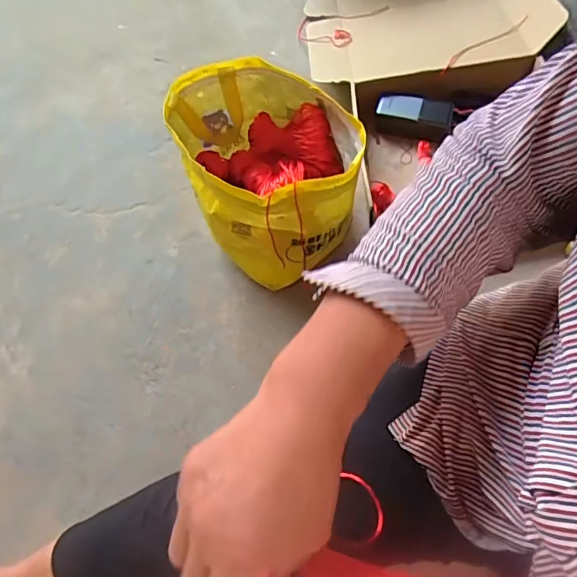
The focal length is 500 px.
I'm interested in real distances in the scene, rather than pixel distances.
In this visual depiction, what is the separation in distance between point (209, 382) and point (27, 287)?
37.3 centimetres

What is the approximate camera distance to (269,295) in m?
0.796

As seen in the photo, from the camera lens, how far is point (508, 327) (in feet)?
1.245

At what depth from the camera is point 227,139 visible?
2.626ft

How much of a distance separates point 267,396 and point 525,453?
0.179 m

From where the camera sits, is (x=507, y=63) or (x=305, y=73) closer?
(x=507, y=63)

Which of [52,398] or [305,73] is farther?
[305,73]

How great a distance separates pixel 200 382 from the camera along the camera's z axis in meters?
0.771

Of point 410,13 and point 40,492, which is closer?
point 40,492

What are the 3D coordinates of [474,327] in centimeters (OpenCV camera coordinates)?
(15.2, 3.2, 40.2)

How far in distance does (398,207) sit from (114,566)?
0.534m

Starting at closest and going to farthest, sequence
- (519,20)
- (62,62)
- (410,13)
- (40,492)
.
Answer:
(40,492), (519,20), (410,13), (62,62)

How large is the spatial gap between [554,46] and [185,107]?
0.606m

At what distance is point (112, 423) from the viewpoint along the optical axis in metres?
0.773

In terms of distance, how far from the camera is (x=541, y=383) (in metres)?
0.334

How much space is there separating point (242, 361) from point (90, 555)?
30.9 cm

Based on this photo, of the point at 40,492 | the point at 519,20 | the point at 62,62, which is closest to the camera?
the point at 40,492

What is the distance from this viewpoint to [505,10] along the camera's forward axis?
0.859 m

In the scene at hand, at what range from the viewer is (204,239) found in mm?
861

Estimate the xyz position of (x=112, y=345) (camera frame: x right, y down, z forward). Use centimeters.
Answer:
(-28.7, 9.3, 82.3)

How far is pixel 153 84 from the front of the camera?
1004 mm

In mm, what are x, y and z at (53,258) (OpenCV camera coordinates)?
(-409, -52, 880)

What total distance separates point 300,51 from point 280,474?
0.919m
